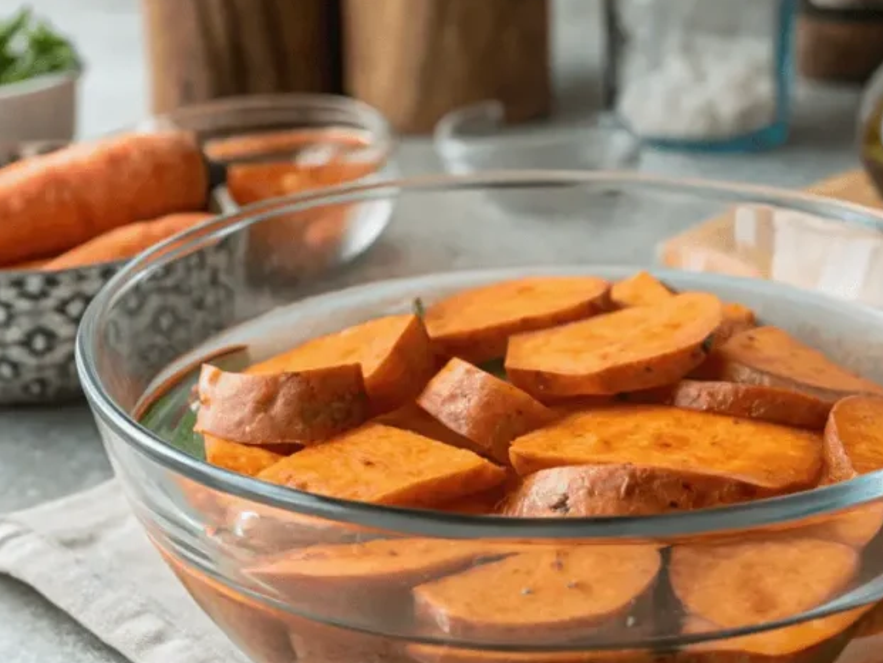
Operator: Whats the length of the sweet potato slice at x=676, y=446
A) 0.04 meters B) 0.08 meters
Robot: B
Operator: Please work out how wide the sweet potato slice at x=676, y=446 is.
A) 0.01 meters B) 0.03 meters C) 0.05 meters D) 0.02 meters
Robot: C
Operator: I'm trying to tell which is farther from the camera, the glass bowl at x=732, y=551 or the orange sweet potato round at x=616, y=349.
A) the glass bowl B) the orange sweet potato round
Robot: B
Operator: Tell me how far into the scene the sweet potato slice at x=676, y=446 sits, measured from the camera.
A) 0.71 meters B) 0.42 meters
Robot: A
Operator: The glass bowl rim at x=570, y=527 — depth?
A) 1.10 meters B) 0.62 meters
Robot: B
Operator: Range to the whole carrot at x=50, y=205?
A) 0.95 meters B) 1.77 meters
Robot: A
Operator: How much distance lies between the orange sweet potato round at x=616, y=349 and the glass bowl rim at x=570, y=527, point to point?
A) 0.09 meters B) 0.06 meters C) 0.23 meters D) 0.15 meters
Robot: D
